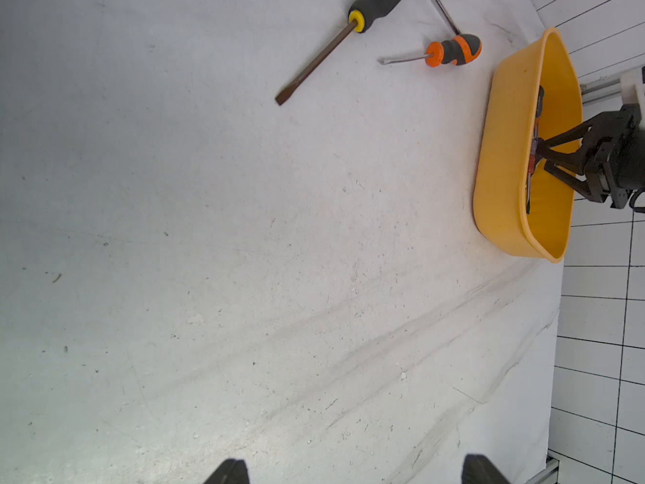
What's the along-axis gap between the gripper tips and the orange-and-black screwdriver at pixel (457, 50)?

Approx. 32.8 centimeters.

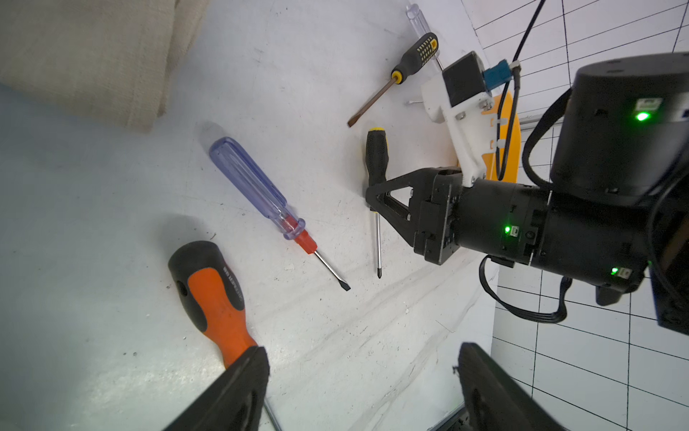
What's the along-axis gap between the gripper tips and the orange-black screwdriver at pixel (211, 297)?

Approx. 4.3 centimeters.

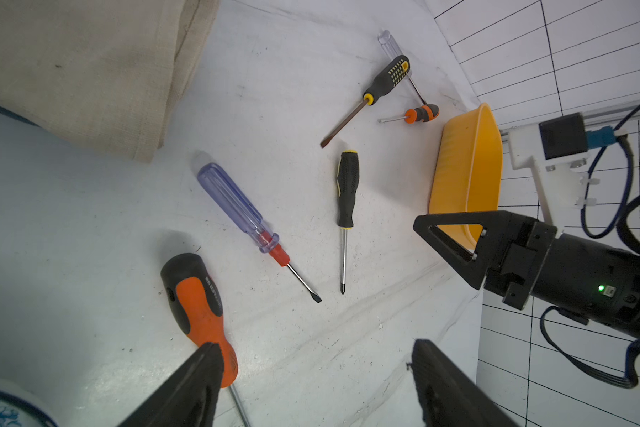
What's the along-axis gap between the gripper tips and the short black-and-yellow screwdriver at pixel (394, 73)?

Approx. 29.5 centimeters.

